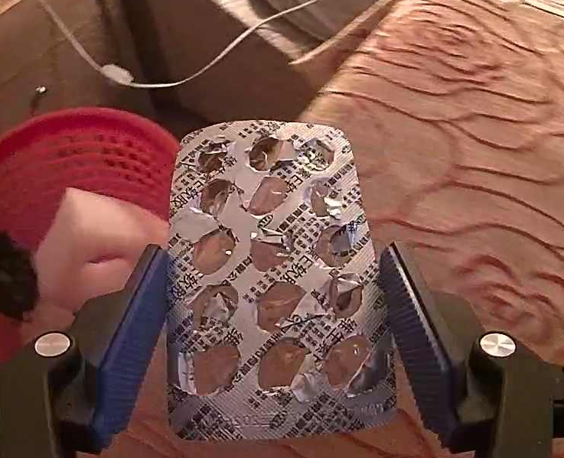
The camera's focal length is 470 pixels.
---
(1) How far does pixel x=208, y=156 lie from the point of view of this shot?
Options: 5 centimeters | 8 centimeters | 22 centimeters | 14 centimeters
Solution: 14 centimeters
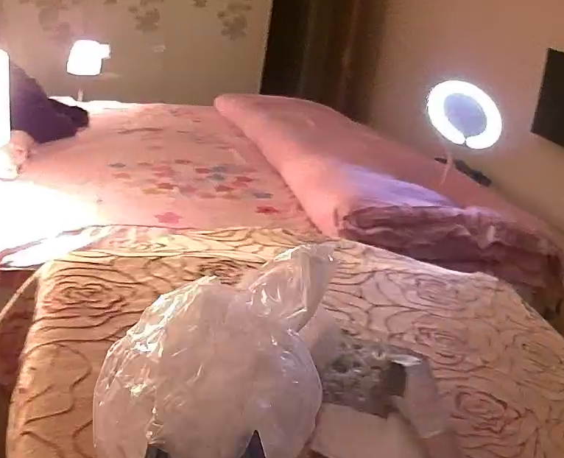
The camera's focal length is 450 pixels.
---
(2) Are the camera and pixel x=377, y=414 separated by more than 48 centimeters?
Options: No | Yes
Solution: No
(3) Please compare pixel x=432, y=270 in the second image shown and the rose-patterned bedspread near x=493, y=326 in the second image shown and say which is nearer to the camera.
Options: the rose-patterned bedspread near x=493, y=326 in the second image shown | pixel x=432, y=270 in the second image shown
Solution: the rose-patterned bedspread near x=493, y=326 in the second image shown
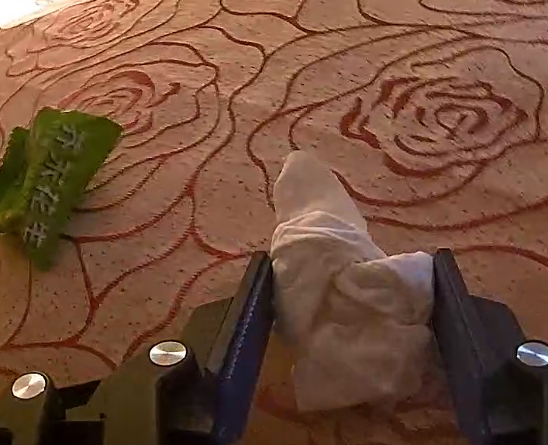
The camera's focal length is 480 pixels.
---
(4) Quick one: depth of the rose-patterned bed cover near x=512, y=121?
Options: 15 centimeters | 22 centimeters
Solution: 15 centimeters
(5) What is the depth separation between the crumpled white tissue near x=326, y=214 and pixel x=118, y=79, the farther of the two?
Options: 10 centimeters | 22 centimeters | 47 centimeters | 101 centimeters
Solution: 10 centimeters
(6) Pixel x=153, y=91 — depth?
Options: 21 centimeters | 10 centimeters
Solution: 21 centimeters
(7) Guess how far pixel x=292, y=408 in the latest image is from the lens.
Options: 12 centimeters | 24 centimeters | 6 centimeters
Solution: 12 centimeters
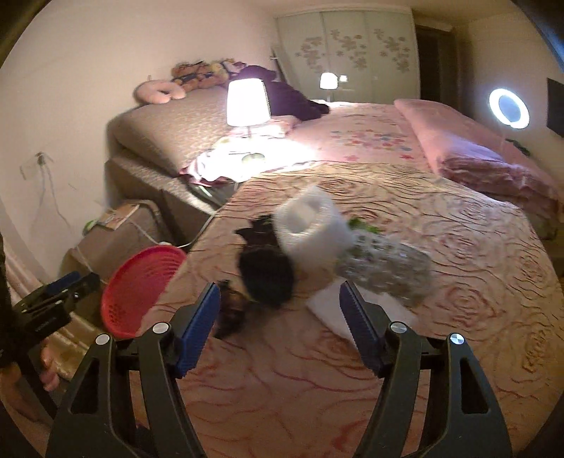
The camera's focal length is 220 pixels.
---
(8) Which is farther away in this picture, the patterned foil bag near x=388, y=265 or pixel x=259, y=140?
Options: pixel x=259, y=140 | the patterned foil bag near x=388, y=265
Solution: pixel x=259, y=140
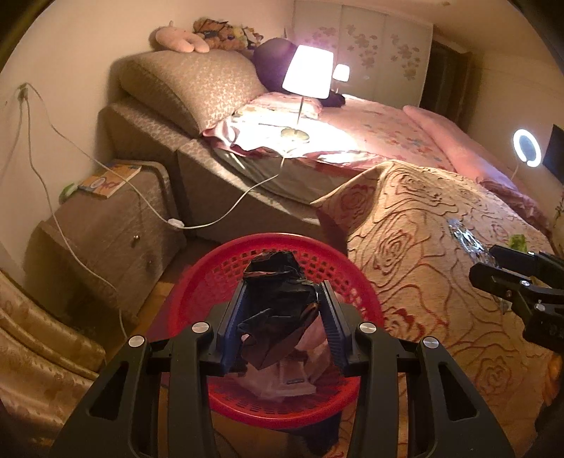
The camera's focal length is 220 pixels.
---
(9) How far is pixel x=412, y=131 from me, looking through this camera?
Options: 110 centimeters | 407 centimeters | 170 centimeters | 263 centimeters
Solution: 110 centimeters
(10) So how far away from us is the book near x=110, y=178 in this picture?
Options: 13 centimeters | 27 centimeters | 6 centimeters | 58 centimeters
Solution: 58 centimeters
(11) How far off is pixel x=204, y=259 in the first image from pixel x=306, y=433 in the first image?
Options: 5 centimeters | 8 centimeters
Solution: 5 centimeters
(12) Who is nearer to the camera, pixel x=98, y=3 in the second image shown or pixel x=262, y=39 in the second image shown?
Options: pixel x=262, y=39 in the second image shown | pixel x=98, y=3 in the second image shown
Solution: pixel x=98, y=3 in the second image shown
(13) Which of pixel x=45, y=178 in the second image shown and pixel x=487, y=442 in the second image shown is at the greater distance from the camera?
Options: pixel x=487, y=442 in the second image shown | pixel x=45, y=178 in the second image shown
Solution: pixel x=45, y=178 in the second image shown
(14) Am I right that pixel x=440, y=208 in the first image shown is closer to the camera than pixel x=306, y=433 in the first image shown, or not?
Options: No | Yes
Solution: No
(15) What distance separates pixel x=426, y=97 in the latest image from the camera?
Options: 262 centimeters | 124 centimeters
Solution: 262 centimeters
